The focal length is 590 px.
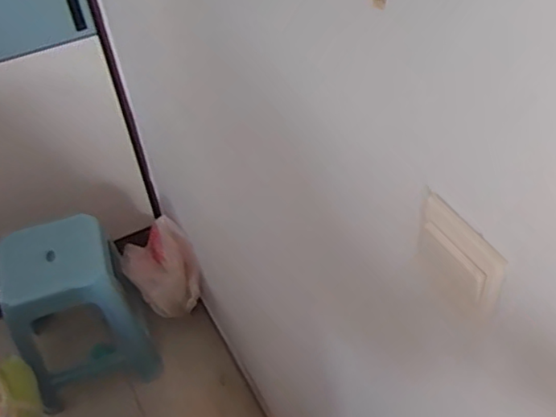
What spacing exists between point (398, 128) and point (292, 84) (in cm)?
26.8

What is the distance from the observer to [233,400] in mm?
1717

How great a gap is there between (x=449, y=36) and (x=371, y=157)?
30.6 cm

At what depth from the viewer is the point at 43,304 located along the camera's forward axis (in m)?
1.533

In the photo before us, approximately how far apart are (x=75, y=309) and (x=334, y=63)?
122.8cm

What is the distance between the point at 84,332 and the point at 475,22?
144.8 cm

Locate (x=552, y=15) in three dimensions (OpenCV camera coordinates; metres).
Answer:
(0.516, -0.362, 1.076)

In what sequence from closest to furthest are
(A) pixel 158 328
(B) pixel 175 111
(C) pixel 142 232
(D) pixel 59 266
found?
(B) pixel 175 111 → (D) pixel 59 266 → (A) pixel 158 328 → (C) pixel 142 232

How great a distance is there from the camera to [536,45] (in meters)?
1.152

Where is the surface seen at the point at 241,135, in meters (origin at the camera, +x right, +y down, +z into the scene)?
(-0.088, -0.178, 1.434)

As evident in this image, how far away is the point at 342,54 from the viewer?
121.3 cm

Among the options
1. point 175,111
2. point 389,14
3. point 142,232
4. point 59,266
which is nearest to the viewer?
point 389,14

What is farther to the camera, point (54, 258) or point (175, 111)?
point (54, 258)

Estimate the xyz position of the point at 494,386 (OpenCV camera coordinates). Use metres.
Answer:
(0.447, 0.368, 1.199)

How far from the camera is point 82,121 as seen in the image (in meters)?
1.835

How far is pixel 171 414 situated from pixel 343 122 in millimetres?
1022

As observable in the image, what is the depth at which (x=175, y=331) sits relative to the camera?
1.787 metres

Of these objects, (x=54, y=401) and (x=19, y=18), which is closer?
(x=19, y=18)

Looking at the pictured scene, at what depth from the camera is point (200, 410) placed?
174.0 centimetres

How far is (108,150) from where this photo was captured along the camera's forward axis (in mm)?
1930

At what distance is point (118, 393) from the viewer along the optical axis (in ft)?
5.877

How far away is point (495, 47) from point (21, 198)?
1513 millimetres

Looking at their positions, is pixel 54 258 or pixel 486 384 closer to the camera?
pixel 486 384
